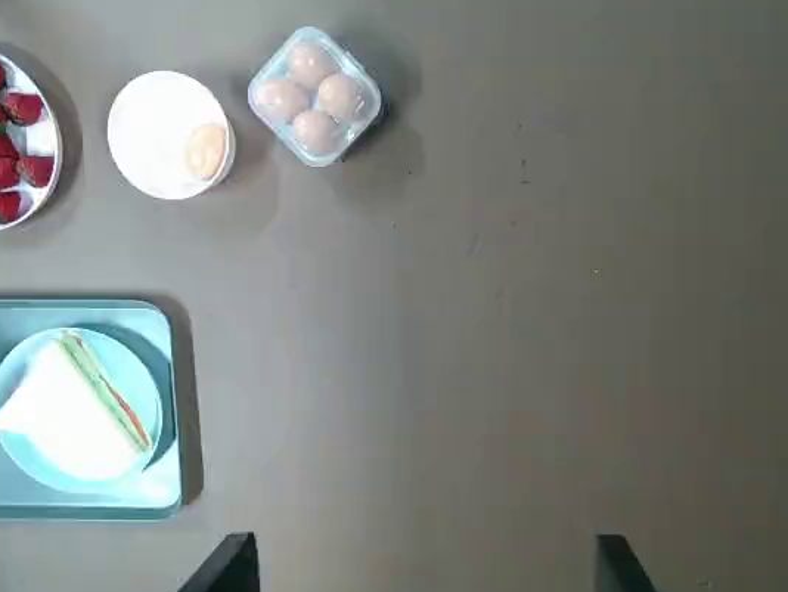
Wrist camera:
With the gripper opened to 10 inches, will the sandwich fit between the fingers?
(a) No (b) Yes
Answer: b
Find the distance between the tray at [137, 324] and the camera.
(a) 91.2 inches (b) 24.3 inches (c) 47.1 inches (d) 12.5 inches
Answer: b
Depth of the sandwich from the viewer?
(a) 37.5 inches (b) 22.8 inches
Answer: b
